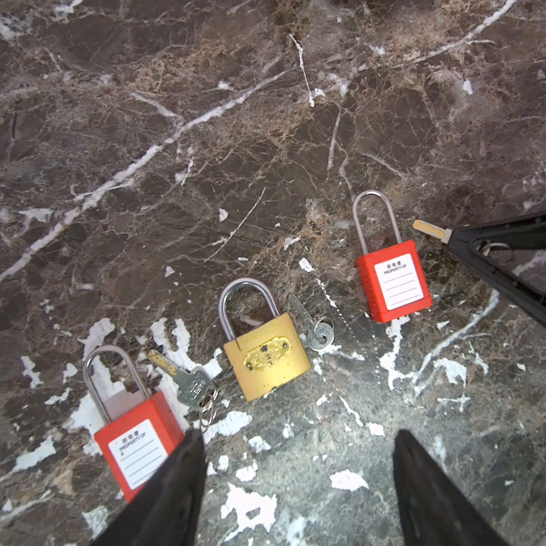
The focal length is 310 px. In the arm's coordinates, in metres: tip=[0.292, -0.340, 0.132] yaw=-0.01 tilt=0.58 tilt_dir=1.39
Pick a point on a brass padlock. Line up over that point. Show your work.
Brass padlock: at (267, 355)
Going straight down, the gripper lands at: (275, 374)
Gap right in the image ~ -0.005 m
Gap up in the image ~ 0.012 m
Image right, in the arm's axes = (cos(yaw), sin(yaw)) = (cos(-0.01), sin(-0.01)) = (1.000, -0.010)
Image up, in the arm's axes = (-sin(yaw), cos(yaw)) = (0.010, 1.000)
Move = gap right * image right + gap up * image up = -0.005 * (1.000, -0.010) + 0.012 * (0.010, 1.000) = (-0.005, 0.012) m
Goal = tip + move = (0.292, -0.340) + (-0.005, 0.012) = (0.287, -0.328) m
Distance to move = sqrt((-0.005)**2 + 0.012**2) = 0.013 m
Lined up before moving (within 0.02 m)? 0.013 < 0.02, so yes
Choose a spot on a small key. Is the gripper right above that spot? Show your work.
Small key: at (197, 389)
Going straight down, the gripper lands at: (275, 374)
Gap right in the image ~ -0.052 m
Gap up in the image ~ -0.011 m
Image right, in the arm's axes = (cos(yaw), sin(yaw)) = (cos(-0.01), sin(-0.01)) = (1.000, -0.010)
Image up, in the arm's axes = (-sin(yaw), cos(yaw)) = (0.010, 1.000)
Move = gap right * image right + gap up * image up = -0.052 * (1.000, -0.010) + (-0.011) * (0.010, 1.000) = (-0.052, -0.010) m
Goal = tip + move = (0.292, -0.340) + (-0.052, -0.010) = (0.240, -0.350) m
Distance to move = sqrt((-0.052)**2 + (-0.010)**2) = 0.053 m
Lined up (within 0.02 m)? 0.053 >= 0.02, so no
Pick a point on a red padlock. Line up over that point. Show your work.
Red padlock: at (391, 274)
Going straight down, the gripper lands at: (275, 374)
Gap right in the image ~ 0.078 m
Gap up in the image ~ 0.062 m
Image right, in the arm's axes = (cos(yaw), sin(yaw)) = (cos(-0.01), sin(-0.01)) = (1.000, -0.010)
Image up, in the arm's axes = (-sin(yaw), cos(yaw)) = (0.010, 1.000)
Move = gap right * image right + gap up * image up = 0.078 * (1.000, -0.010) + 0.062 * (0.010, 1.000) = (0.079, 0.061) m
Goal = tip + move = (0.292, -0.340) + (0.079, 0.061) = (0.371, -0.279) m
Distance to move = sqrt(0.079**2 + 0.061**2) = 0.100 m
Lined up before moving (within 0.02 m)? 0.100 >= 0.02, so no
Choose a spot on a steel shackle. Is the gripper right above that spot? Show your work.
Steel shackle: at (243, 281)
Going straight down, the gripper lands at: (275, 374)
Gap right in the image ~ -0.023 m
Gap up in the image ~ 0.057 m
Image right, in the arm's axes = (cos(yaw), sin(yaw)) = (cos(-0.01), sin(-0.01)) = (1.000, -0.010)
Image up, in the arm's axes = (-sin(yaw), cos(yaw)) = (0.010, 1.000)
Move = gap right * image right + gap up * image up = -0.023 * (1.000, -0.010) + 0.057 * (0.010, 1.000) = (-0.022, 0.057) m
Goal = tip + move = (0.292, -0.340) + (-0.022, 0.057) = (0.270, -0.283) m
Distance to move = sqrt((-0.022)**2 + 0.057**2) = 0.061 m
Lined up (within 0.02 m)? 0.061 >= 0.02, so no
